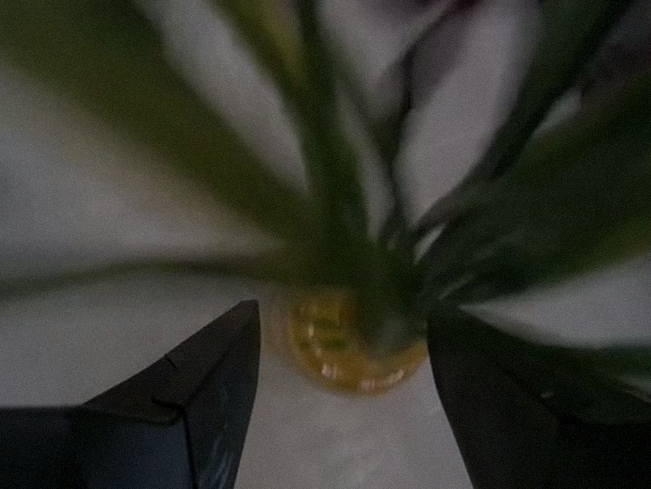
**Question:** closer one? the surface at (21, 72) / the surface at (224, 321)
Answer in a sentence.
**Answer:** That's the surface at (224, 321).

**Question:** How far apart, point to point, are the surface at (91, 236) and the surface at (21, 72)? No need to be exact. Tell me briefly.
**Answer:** Close to 11 centimeters.

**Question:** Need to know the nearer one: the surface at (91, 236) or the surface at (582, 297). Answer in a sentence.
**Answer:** The closer one is the surface at (91, 236).

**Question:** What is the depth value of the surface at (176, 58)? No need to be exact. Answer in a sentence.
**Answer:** I'd say 28 centimeters.

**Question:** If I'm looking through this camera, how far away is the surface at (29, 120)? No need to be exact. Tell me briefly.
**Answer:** About 25 centimeters.

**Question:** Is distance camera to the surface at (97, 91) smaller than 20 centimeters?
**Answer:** No.

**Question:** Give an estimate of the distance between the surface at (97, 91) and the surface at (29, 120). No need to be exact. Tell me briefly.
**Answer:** Estimated: 4 centimeters.

